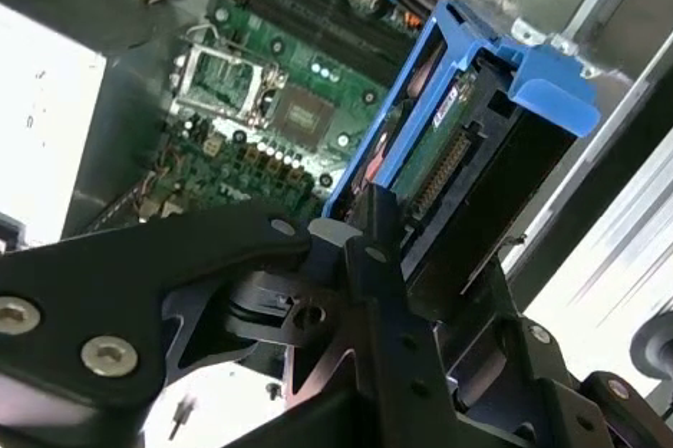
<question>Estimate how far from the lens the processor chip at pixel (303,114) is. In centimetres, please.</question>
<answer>~42.9 cm.</answer>
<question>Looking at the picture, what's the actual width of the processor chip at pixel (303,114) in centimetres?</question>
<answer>~4.0 cm.</answer>
